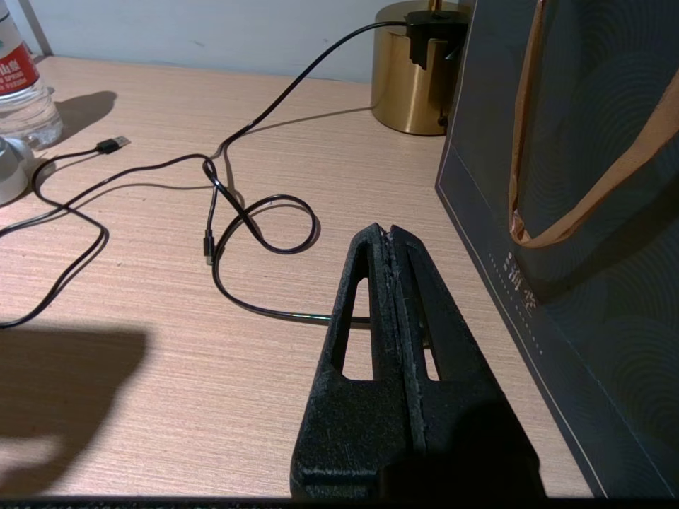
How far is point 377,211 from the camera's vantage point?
0.405m

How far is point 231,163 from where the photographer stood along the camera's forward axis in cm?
46.2

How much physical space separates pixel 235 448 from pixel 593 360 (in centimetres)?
20.3

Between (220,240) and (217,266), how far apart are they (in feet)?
0.097

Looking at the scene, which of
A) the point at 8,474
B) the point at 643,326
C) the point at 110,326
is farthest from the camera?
the point at 110,326

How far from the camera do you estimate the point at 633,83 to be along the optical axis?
0.185m

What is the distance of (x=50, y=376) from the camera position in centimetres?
29.8

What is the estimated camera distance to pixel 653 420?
19.8 centimetres

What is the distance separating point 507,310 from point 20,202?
430mm

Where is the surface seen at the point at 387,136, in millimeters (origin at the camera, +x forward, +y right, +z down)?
(498, 52, -128)

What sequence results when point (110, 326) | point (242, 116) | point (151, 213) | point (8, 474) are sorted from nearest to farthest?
point (8, 474) < point (110, 326) < point (151, 213) < point (242, 116)

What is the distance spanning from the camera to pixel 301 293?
0.344 meters

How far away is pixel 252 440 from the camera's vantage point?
10.59 inches

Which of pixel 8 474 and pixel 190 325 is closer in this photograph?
pixel 8 474

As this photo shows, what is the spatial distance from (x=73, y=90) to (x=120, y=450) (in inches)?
18.87

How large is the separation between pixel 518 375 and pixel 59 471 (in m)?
0.281

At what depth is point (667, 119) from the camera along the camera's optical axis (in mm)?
135

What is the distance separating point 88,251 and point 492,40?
0.340 metres

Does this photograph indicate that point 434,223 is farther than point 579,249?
Yes

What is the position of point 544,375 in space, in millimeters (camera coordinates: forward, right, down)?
(279, 126, 74)

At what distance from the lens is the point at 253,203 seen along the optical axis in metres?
0.420

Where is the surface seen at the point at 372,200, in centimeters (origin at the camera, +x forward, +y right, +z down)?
(41.7, 3.0, -4.9)

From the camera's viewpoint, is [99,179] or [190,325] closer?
[190,325]
